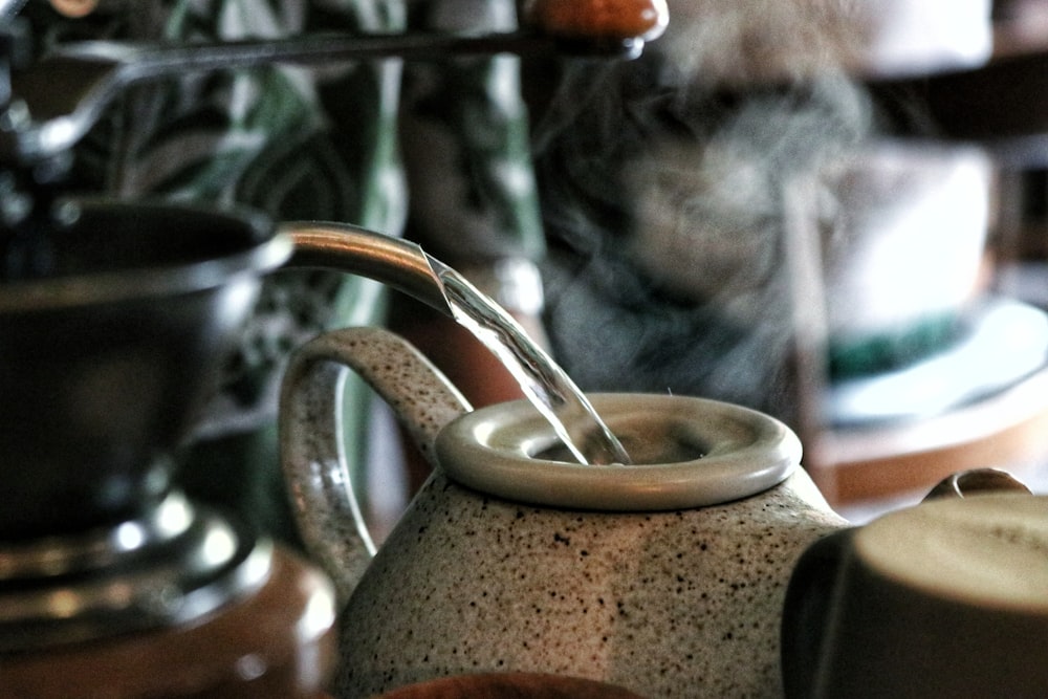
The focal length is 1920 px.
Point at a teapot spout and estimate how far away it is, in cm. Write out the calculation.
Position in the image: (369, 258)
Edge pixels: (281, 228), (442, 283)
Size in the image = sqrt((442 - 281)^2 + (283 - 228)^2) = 170 px
Physical size ≈ 4.6 cm
Depth = focal length * physical size / size in the image = 1920 * 4.6 / 170 = 52.0 cm
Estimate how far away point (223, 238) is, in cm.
42.5
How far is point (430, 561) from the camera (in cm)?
54.0
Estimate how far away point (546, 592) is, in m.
0.519
